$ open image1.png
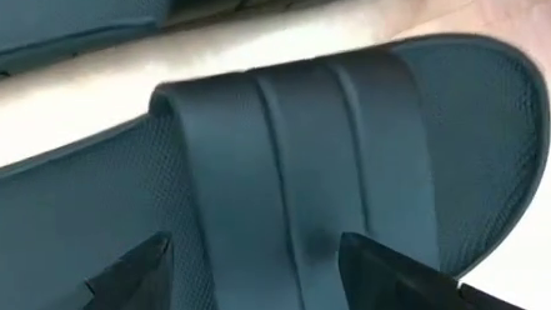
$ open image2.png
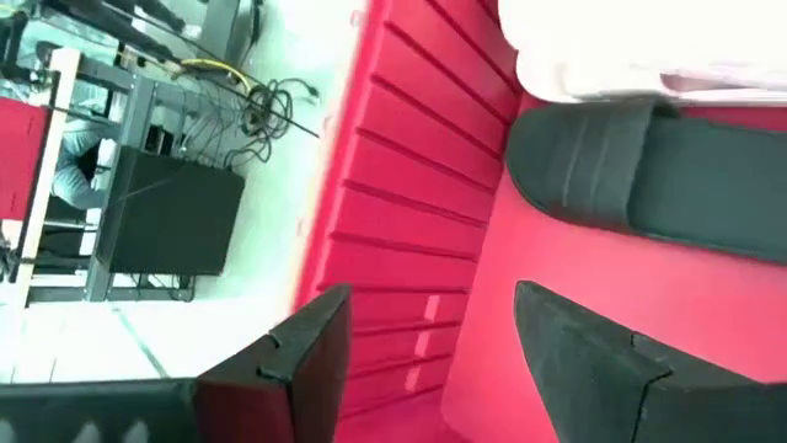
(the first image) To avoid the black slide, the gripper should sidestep left.
